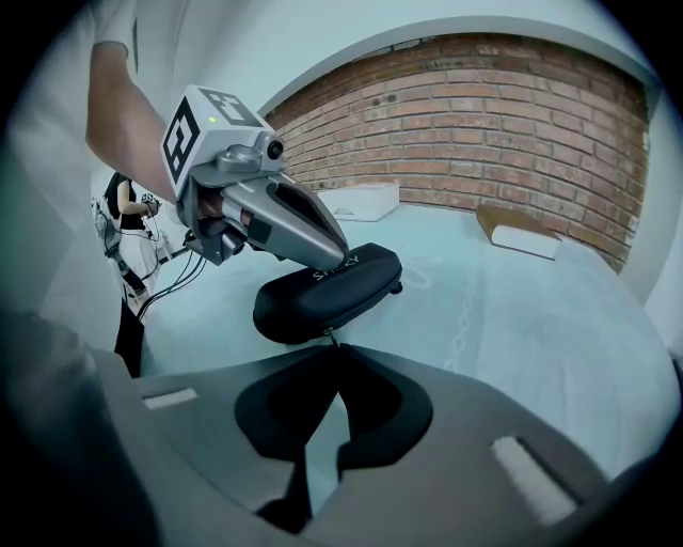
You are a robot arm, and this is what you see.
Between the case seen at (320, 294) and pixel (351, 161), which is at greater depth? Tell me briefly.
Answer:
That would be pixel (351, 161).
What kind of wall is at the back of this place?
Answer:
It is a wall of reddish-brown bricks with pale mortar, set within a white surround.
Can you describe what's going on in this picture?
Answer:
Through a wide, round-edged lens, a gripper held by someone's arm and a second one in the foreground are working at a dark, zipped case on a pale blue surface. A white box and a brown and white object sit farther back. Another person is standing in the background on the left.
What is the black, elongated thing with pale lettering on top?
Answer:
A zip-up case
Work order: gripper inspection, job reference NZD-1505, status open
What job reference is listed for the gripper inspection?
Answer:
NZD-1505
